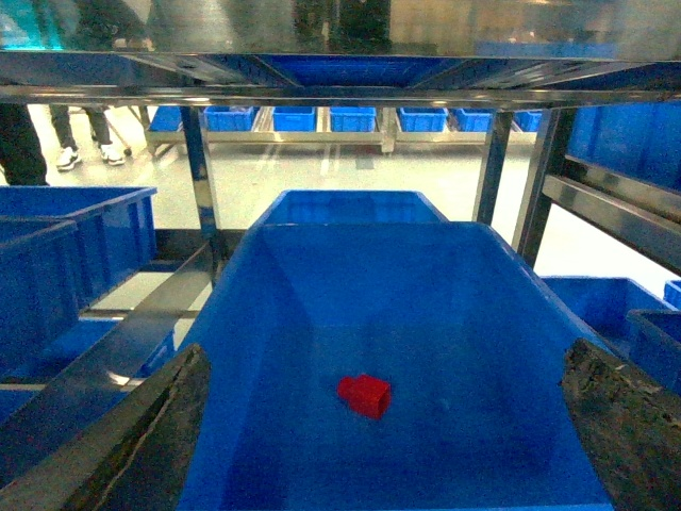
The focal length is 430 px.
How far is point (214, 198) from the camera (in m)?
1.030
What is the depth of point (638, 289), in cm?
120.2
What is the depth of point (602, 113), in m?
0.824
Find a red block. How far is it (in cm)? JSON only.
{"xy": [365, 394], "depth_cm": 49.9}
